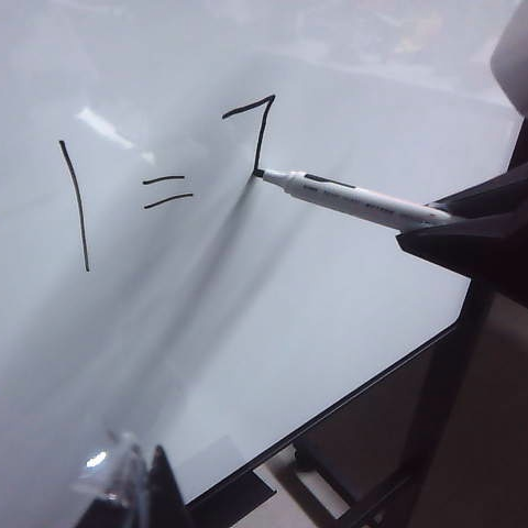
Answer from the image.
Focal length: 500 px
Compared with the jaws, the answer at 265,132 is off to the right.
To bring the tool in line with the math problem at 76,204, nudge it left.
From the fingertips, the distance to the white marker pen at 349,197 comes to 8.2 inches.
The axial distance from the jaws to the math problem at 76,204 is 6.3 inches.
